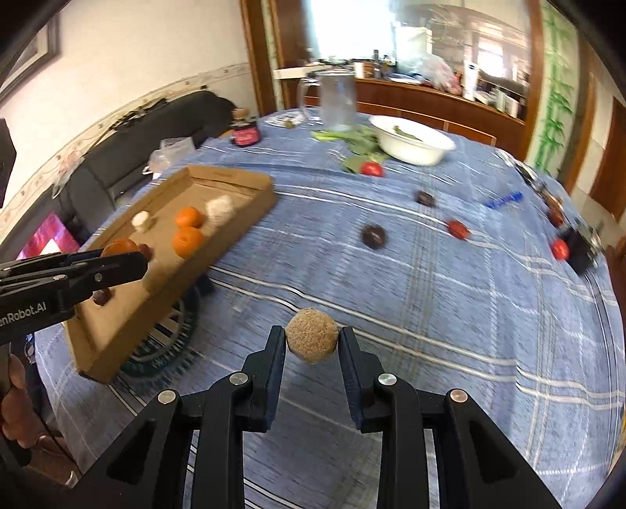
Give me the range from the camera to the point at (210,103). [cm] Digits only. 104
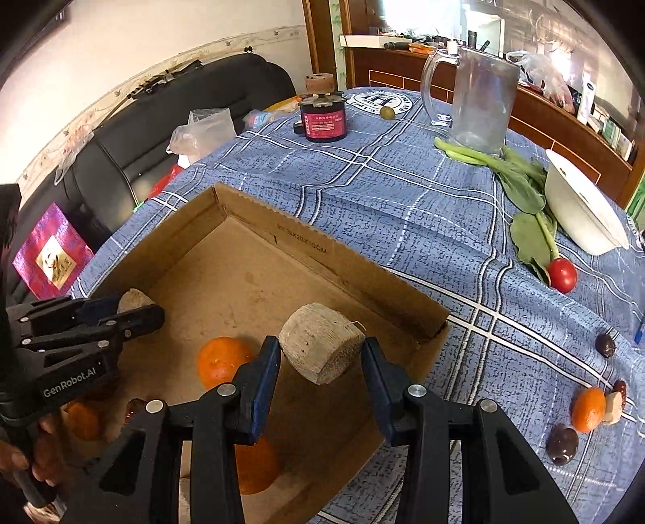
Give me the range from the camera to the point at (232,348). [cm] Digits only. 12
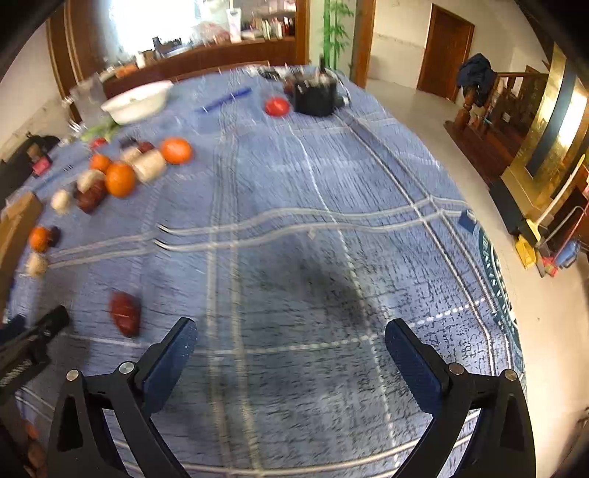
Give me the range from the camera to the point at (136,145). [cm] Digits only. 24
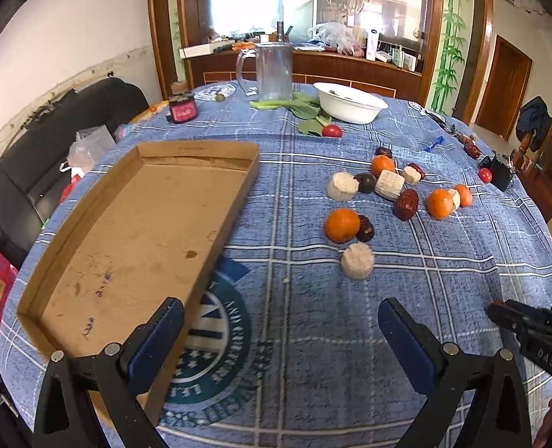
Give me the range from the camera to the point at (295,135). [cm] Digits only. 33
